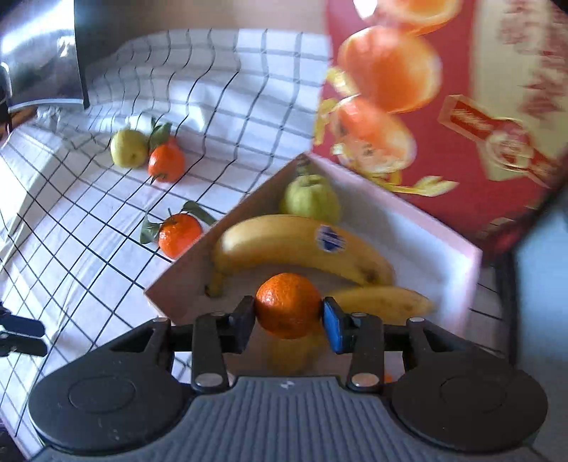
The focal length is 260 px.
[INFO] big banana in frame: Yes
[INFO] small mandarin pixel: 288,305
[INFO] camera-to-pink box seen at 458,280 distance: 8.0 inches
[INFO] the surface at 143,51 camera distance: 13.1 inches
[INFO] the greenish pear seen at 310,199 depth (from camera): 8.5 inches
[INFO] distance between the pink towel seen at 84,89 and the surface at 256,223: Pink towel not visible
